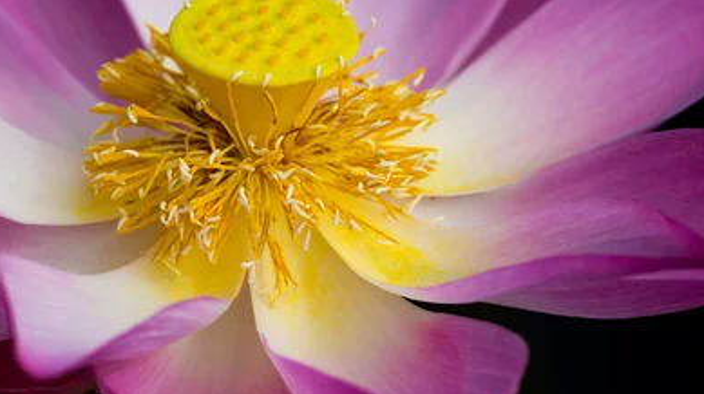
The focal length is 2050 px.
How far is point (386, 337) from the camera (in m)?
0.343
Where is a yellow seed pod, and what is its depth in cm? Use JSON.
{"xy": [263, 51], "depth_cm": 36.6}
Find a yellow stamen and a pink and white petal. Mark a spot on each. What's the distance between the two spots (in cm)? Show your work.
Yellow stamen: at (256, 129), depth ≈ 37.2 cm
Pink and white petal: at (511, 244), depth ≈ 35.2 cm
Offset across the image ≈ 4.8 cm
Depth offset = 37.2 − 35.2 = 2.0 cm
Straight-line distance = √(offset across the image² + depth offset²) = √(4.8² + 2.0²) = 5.2 cm
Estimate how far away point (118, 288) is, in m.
0.348
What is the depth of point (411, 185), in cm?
37.6
